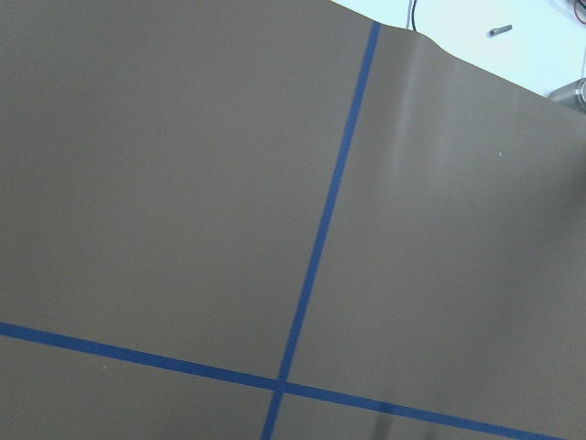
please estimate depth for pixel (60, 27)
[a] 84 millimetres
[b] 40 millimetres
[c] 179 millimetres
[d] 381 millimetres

d

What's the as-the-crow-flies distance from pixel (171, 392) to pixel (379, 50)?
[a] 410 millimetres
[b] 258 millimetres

a

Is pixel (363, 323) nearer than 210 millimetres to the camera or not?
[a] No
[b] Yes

a

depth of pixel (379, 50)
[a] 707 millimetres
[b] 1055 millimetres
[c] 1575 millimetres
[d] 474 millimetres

d

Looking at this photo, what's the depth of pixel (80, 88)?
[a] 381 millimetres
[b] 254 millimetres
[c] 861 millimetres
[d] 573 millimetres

a

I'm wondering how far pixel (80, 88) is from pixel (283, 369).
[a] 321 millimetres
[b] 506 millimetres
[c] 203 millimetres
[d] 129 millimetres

a

